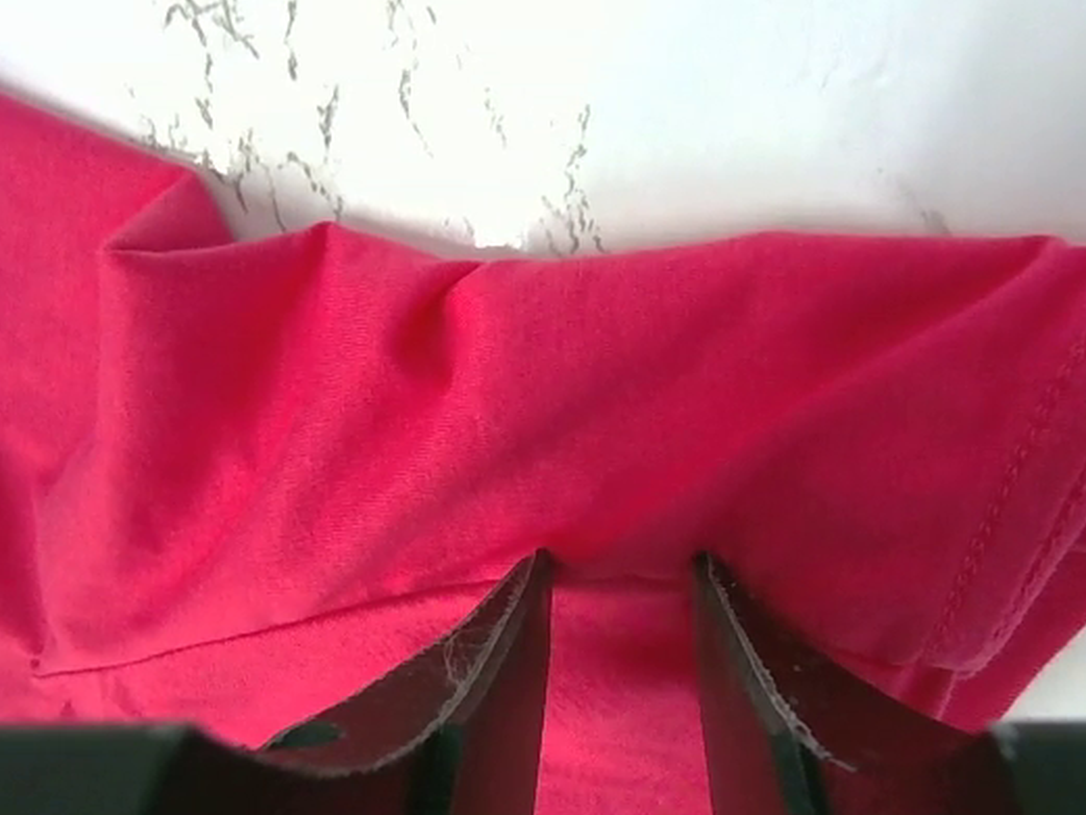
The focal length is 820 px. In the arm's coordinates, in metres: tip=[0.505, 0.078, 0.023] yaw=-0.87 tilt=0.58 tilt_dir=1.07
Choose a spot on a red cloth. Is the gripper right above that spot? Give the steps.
Red cloth: at (261, 461)
Where the gripper would land: (619, 578)
Gap right in the picture: about -0.072 m
Gap up in the picture: about 0.017 m
Picture right, in the arm's axes = (cos(yaw), sin(yaw)) = (cos(-0.87), sin(-0.87)) = (0.645, -0.764)
Picture up, in the arm's axes = (-sin(yaw), cos(yaw)) = (0.764, 0.645)
Move = gap right * picture right + gap up * picture up = -0.072 * (0.645, -0.764) + 0.017 * (0.764, 0.645) = (-0.033, 0.066) m
New position = tip + move = (0.505, 0.078) + (-0.033, 0.066) = (0.472, 0.144) m
Distance to move = sqrt((-0.033)^2 + 0.066^2) = 0.074 m
Lined up (within 0.02 m)? 0.074 >= 0.02, so no
